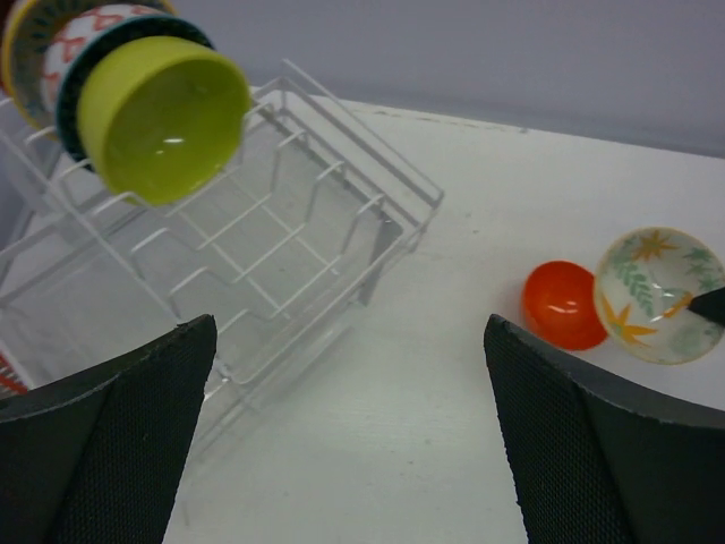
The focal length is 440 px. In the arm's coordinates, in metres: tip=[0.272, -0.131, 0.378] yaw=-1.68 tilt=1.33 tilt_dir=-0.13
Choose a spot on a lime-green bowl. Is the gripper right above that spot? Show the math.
Lime-green bowl: at (164, 113)
Where the gripper would land: (315, 459)
Gap right in the image ~ -0.118 m
Gap up in the image ~ 0.182 m
Image right, in the arm's axes = (cos(yaw), sin(yaw)) = (cos(-1.68), sin(-1.68)) = (-0.109, -0.994)
Image up, in the arm's axes = (-sin(yaw), cos(yaw)) = (0.994, -0.109)
Move = gap right * image right + gap up * image up = -0.118 * (-0.109, -0.994) + 0.182 * (0.994, -0.109) = (0.194, 0.097) m
New position = tip + move = (0.272, -0.131) + (0.194, 0.097) = (0.466, -0.034) m
Length of the move = sqrt(0.194**2 + 0.097**2) = 0.217 m
Lined up (within 0.02 m)? 0.217 >= 0.02, so no
